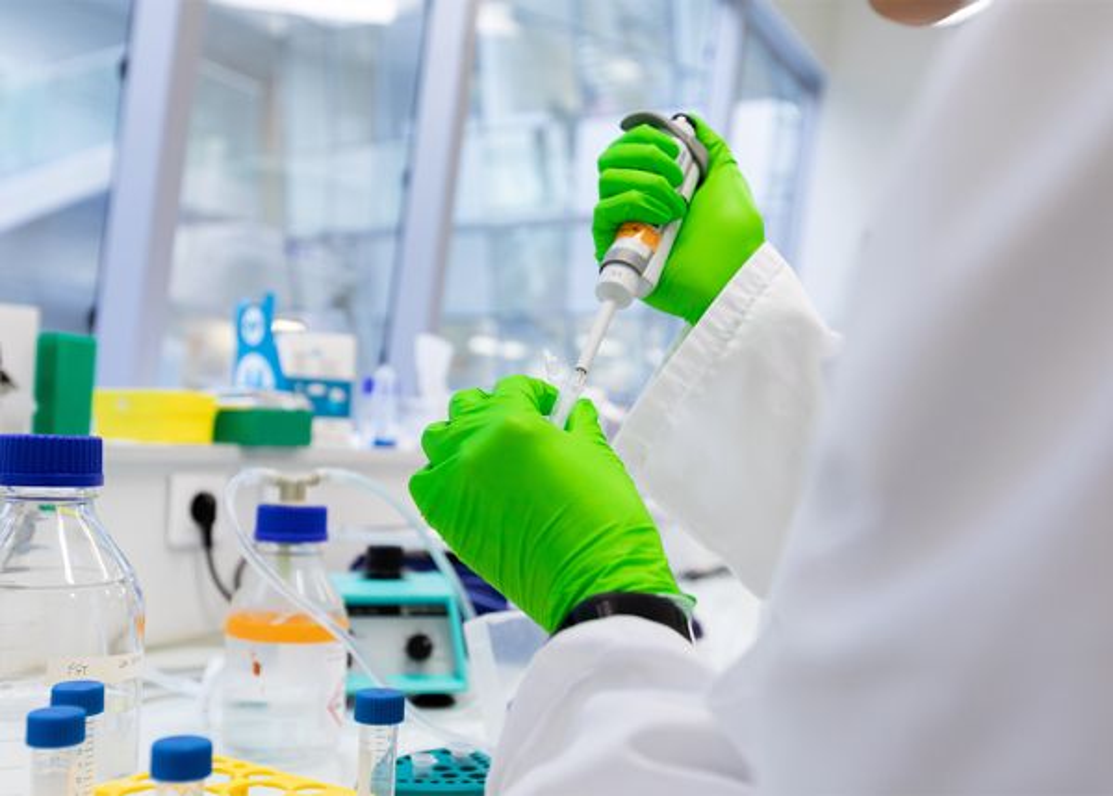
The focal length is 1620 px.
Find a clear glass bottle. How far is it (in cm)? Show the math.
Location: (284, 650)
Edge pixels: (279, 765), (292, 505)
Size in pixels = sqrt((292 - 279)^2 + (765 - 505)^2) = 260 px
Physical size: about 17.8 cm
Depth = focal length * physical size / size in pixels = 1620 * 17.8 / 260 = 110.9 cm
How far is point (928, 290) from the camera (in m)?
0.71
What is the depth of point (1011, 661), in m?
0.70
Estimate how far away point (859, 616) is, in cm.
70.4
